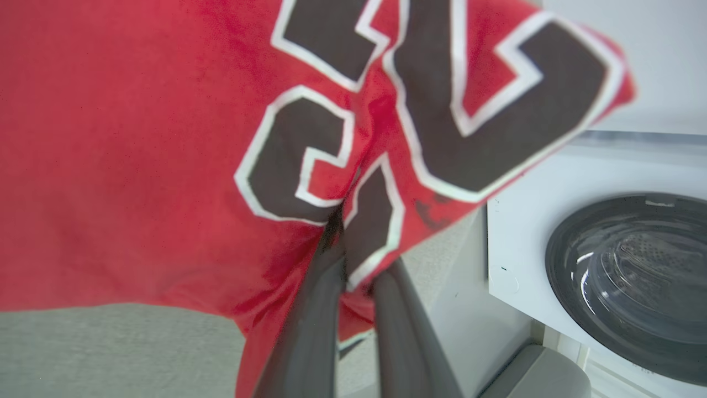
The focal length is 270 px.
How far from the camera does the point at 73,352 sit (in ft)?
0.39

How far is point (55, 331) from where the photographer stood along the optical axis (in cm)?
11.3

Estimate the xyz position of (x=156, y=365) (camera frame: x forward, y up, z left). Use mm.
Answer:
(139, -91, 104)

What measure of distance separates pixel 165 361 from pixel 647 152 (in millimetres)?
883

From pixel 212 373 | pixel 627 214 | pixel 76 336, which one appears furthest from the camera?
pixel 627 214

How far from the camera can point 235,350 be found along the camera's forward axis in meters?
0.16

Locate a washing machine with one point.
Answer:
(552, 232)

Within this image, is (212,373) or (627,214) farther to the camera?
(627,214)

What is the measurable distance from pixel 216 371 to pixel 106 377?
0.05 m

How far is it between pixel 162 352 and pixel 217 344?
0.089 feet

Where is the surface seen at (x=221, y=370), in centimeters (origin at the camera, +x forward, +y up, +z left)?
(16.0, -10.6, 7.9)

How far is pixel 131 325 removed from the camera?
128 mm

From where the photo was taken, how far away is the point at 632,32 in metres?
0.45

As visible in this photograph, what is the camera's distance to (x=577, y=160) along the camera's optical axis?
0.54m

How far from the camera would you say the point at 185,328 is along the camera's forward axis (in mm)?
142

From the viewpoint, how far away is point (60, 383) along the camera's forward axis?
0.12m

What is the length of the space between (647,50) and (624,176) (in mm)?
234
